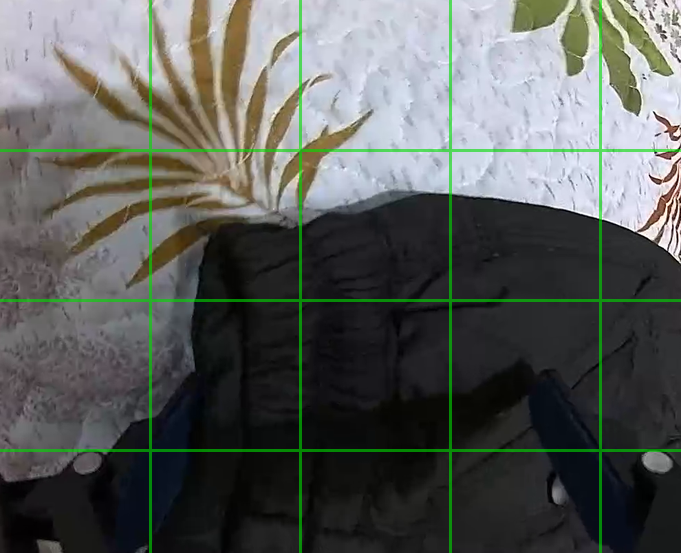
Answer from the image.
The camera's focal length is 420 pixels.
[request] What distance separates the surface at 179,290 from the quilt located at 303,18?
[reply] approximately 8.7 centimeters
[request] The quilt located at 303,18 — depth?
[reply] approximately 11.1 centimeters
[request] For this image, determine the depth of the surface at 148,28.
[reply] approximately 9.6 centimeters
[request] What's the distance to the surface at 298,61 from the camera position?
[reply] approximately 11.2 centimeters
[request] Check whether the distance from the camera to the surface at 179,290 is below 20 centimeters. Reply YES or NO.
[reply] YES
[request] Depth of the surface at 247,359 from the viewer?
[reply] approximately 10.7 centimeters
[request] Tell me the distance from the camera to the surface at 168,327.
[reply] approximately 10.7 centimeters
